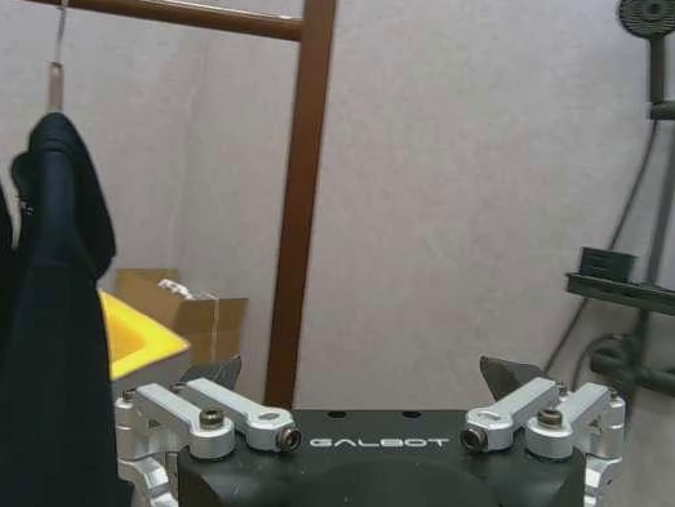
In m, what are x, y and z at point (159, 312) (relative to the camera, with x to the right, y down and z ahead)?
(-0.730, 0.243, 2.067)

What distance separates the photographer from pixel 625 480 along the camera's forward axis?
1.017 metres

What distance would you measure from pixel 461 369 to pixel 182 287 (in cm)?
136.8

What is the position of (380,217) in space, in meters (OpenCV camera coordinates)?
(0.131, -0.112, 1.558)

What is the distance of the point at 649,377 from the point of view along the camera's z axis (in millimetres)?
977

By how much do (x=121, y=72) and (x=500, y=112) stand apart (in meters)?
1.536

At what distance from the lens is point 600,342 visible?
1.060 m

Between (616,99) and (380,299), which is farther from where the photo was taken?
(380,299)

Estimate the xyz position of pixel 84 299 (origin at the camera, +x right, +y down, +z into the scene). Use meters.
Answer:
(-0.182, 0.033, 0.361)

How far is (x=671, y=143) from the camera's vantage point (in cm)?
95.8

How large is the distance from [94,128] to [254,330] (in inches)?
41.04

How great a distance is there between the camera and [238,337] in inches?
83.32

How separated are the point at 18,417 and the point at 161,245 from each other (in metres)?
1.978

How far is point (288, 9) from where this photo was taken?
6.092 ft

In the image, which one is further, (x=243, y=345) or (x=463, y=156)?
(x=243, y=345)

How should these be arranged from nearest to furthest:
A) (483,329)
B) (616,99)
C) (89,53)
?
(616,99)
(483,329)
(89,53)

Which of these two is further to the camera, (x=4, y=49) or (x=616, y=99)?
(x=4, y=49)

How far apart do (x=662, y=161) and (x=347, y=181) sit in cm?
90.4

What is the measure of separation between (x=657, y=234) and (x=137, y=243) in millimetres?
1924

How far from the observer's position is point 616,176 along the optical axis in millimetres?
1072

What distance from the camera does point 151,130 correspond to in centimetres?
212.2

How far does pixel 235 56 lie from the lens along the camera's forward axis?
2166 mm

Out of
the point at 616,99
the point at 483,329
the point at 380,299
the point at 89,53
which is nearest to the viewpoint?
the point at 616,99
